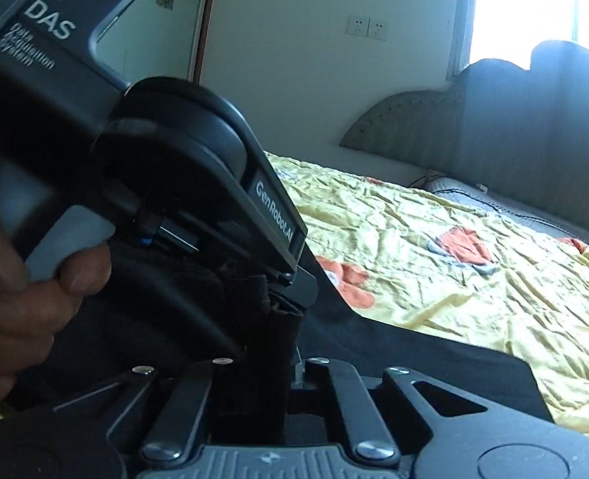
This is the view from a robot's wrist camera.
Q: Looking at this photo, what's the depth of the dark headboard at (542, 108)?
Options: 226.8 cm | 64.0 cm | 120.4 cm
A: 120.4 cm
Q: Quick check: how far is the dark headboard at (542, 108) from the black pants at (444, 361)?
Options: 269.5 cm | 149.2 cm | 486.8 cm
A: 149.2 cm
Q: Find the distance between the black pants at (444, 361) and the camera.
Options: 3.1 cm | 24.4 cm | 12.3 cm | 6.2 cm
A: 24.4 cm
Q: I need the actual distance from the spot at (563, 421) to the spot at (321, 14), not the on-screen one.
Options: 71.2 cm | 165.8 cm | 108.7 cm | 253.0 cm
A: 165.8 cm
Q: How far away from the viewer does the spot at (563, 421) sit?
Options: 19.3 cm | 32.2 cm
A: 19.3 cm
Q: The spot at (321, 14) is how far from the camera?
Options: 274.2 cm | 537.0 cm | 140.1 cm | 71.5 cm
A: 140.1 cm
Q: Checking: how far is the spot at (440, 233) from my camera right now?
Options: 54.4 cm | 38.4 cm
A: 54.4 cm
Q: distance camera the spot at (492, 97)
Options: 69.1 cm | 127.1 cm | 233.8 cm
A: 127.1 cm
